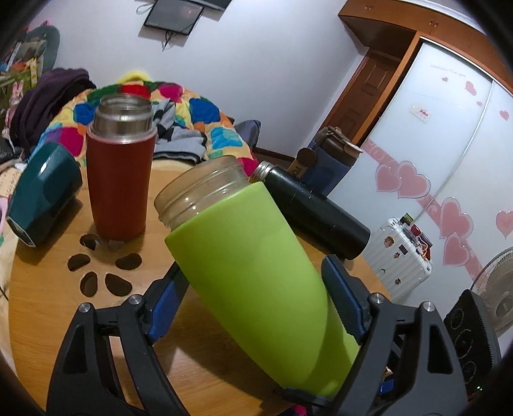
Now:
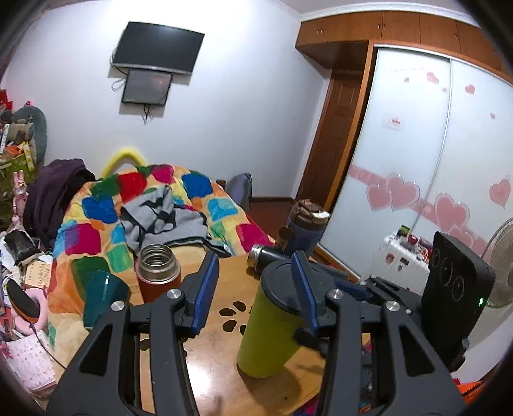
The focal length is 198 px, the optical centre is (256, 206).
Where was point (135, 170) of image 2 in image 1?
[141, 83]
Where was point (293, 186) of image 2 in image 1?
[299, 147]
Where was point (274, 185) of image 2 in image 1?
[281, 141]
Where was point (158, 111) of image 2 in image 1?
[180, 39]
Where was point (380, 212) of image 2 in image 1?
[385, 194]
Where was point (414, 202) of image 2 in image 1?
[422, 196]
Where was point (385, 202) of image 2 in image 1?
[392, 186]
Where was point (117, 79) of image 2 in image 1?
[144, 3]
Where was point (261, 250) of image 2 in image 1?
[271, 170]
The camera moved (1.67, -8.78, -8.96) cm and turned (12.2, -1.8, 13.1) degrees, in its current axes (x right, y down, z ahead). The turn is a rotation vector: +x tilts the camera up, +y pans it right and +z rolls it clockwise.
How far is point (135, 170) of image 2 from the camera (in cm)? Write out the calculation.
Match in image 1: (141, 83)
Lens distortion: too large to triangulate
Depth by eye ≈ 78.5 cm
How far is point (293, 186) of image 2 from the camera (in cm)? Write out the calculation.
Match in image 1: (299, 147)
Lens distortion: small
Corrected for the turn = (299, 147) rotated by (-12.2, 1.8, -13.1) degrees = (294, 182)
Shift in y = 182 - 186 = -4 px, too small to triangulate
Depth by eye ≈ 284.3 cm
